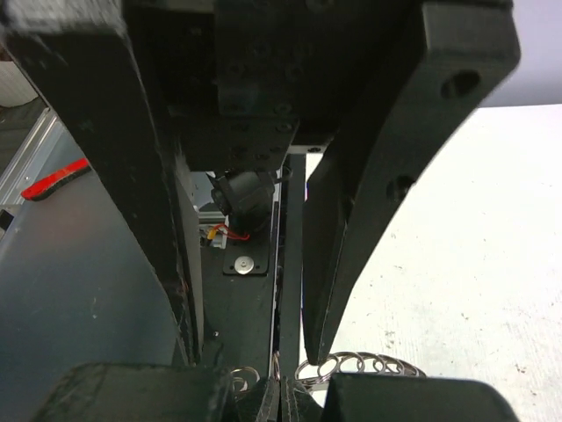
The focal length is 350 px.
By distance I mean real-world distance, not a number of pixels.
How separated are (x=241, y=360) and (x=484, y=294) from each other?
0.325m

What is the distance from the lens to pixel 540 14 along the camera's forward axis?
1.790 feet

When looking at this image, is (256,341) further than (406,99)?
Yes

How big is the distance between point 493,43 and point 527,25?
678 millimetres

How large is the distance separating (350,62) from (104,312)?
0.515m

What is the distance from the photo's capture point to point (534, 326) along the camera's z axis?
0.415m

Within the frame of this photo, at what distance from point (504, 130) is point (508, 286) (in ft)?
0.955

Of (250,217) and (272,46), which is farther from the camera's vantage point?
(250,217)

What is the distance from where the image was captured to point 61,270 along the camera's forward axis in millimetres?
532

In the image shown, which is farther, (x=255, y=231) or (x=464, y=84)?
(x=255, y=231)

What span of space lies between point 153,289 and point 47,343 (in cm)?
15.4

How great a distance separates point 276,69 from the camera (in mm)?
86

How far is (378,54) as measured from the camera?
8.1cm

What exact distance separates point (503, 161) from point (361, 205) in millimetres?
578

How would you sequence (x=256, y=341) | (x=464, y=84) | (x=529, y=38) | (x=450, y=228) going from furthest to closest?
1. (x=529, y=38)
2. (x=450, y=228)
3. (x=256, y=341)
4. (x=464, y=84)

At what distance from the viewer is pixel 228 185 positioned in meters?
0.452

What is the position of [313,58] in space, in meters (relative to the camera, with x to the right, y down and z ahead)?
(0.008, -0.036, 0.083)

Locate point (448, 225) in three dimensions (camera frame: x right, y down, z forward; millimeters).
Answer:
(248, 24, 506)

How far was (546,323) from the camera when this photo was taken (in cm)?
41.5

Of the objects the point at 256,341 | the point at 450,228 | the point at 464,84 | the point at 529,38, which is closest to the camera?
the point at 464,84

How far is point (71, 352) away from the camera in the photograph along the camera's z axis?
0.459 m

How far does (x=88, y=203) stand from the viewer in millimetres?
605

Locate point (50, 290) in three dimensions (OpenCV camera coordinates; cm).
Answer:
(-34.4, 12.2, 51.4)
